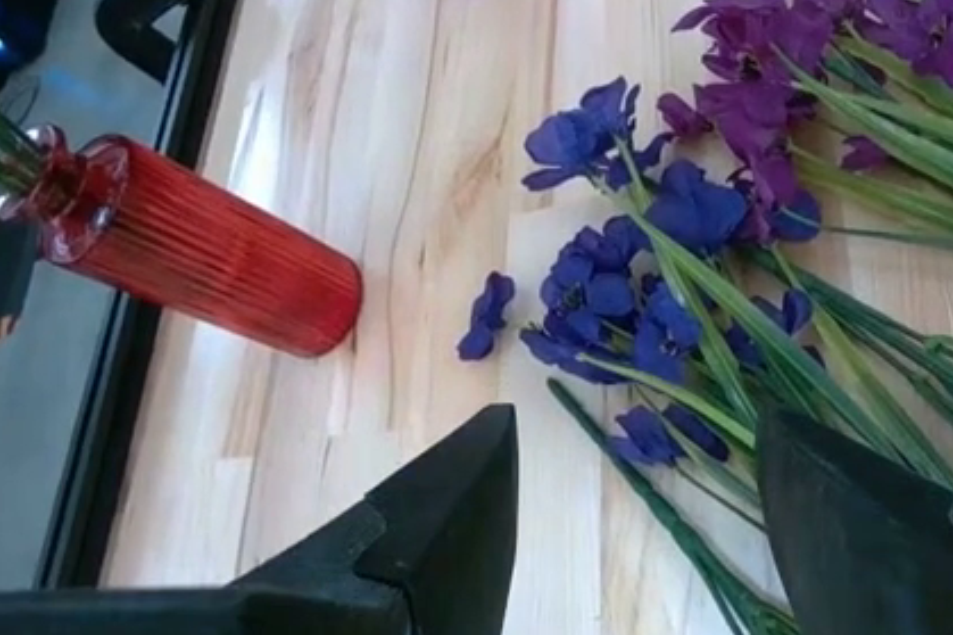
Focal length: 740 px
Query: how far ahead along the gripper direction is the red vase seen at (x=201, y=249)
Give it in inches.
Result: That'd be 6.5 in.
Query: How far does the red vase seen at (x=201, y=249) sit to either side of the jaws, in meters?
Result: 0.147 m left, more or less.
